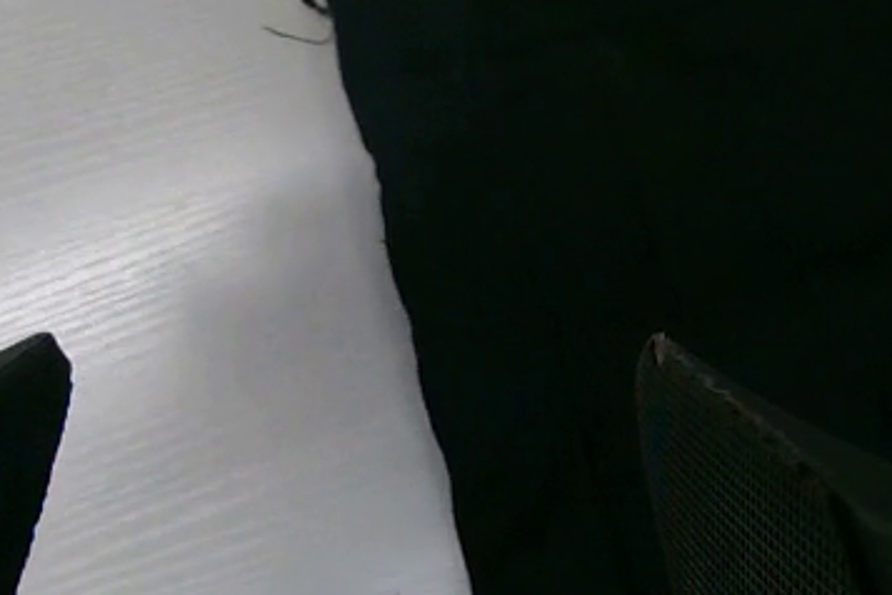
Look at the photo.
Horizontally, the black fabric at <820, 111> is offset from the gripper to the right.
Depth-wise, along the approach, the black fabric at <820, 111> lies in front of the fingers by eighteen centimetres.
